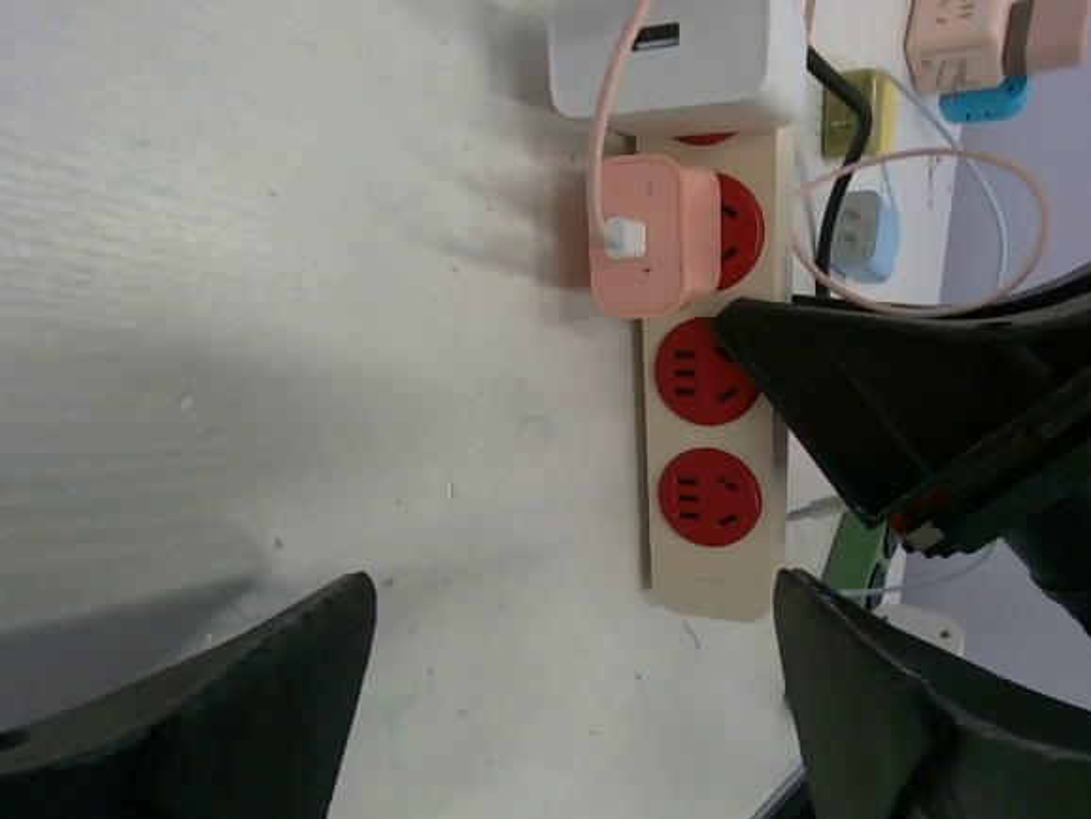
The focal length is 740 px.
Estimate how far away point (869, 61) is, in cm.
42.7
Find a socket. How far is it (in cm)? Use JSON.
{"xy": [723, 584], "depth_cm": 26.5}
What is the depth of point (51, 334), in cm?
11.6
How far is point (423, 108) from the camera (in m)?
0.170
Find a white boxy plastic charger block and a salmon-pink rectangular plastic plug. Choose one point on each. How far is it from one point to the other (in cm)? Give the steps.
White boxy plastic charger block: pixel (714, 65), depth ≈ 16.7 cm
Salmon-pink rectangular plastic plug: pixel (648, 189), depth ≈ 18.8 cm
Gap in the image plane ≈ 2.5 cm
Depth gap = 18.8 − 16.7 = 2.1 cm
Distance = √(gap in the image plane² + depth gap²) = √(2.5² + 2.1²) = 3.3 cm
